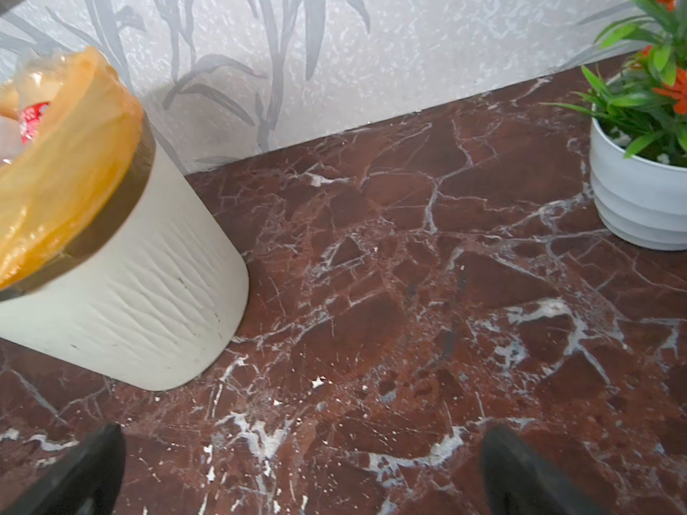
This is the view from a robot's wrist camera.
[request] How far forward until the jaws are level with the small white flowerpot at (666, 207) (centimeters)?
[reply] Around 19.6 cm.
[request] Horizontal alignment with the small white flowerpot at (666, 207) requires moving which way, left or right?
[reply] Right.
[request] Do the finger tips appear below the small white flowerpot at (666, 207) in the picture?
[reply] Yes.
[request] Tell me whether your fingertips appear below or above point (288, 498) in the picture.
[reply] Above.
